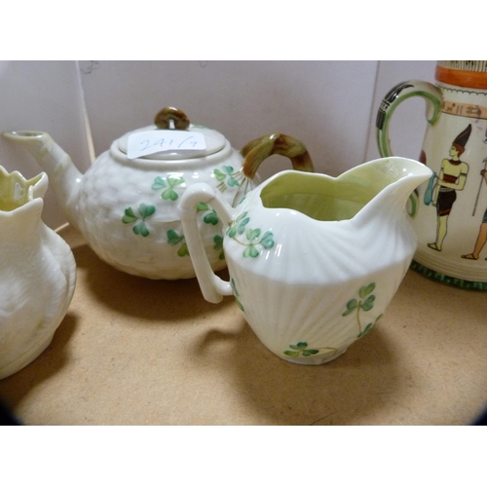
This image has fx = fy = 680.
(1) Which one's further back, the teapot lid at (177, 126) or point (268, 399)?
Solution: The teapot lid at (177, 126)
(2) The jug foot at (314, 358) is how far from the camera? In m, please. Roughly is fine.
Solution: Approx. 0.43 metres
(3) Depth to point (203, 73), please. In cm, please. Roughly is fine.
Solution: Approx. 58 centimetres
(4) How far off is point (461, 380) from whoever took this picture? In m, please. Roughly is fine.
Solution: Approx. 0.43 metres
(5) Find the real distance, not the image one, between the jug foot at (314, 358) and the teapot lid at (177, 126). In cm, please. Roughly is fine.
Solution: Approx. 19 centimetres
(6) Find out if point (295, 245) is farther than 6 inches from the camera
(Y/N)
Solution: Y
